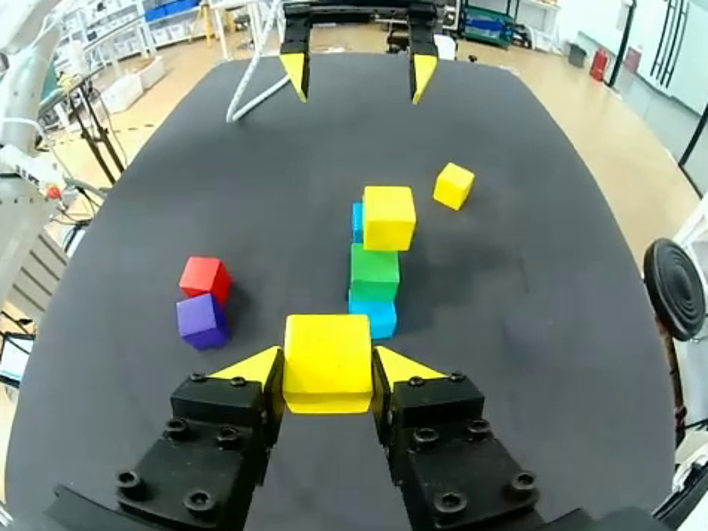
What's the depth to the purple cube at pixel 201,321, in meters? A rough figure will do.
It's 0.21 meters away.
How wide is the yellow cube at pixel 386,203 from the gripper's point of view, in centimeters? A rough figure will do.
My estimate is 3 centimeters.
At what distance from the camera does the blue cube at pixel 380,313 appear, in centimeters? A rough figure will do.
It's about 21 centimeters away.
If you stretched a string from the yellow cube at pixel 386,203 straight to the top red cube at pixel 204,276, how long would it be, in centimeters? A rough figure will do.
Best guess: 15 centimeters.
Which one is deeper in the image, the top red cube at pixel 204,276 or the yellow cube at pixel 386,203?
It would be the top red cube.
